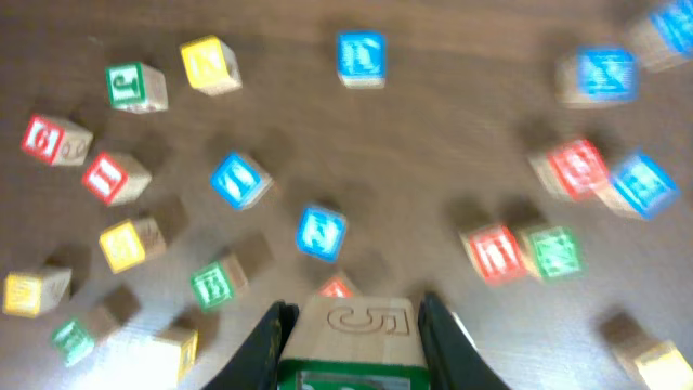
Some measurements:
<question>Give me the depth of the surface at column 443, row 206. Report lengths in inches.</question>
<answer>The depth is 11.2 in.</answer>
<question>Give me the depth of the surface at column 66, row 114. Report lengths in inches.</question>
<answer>The depth is 12.0 in.</answer>
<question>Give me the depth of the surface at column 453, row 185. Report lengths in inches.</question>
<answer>The depth is 11.1 in.</answer>
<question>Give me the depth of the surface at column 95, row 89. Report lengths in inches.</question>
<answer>The depth is 11.9 in.</answer>
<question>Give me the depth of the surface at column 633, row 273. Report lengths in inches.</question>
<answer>The depth is 10.9 in.</answer>
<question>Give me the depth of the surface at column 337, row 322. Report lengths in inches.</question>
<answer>The depth is 3.1 in.</answer>
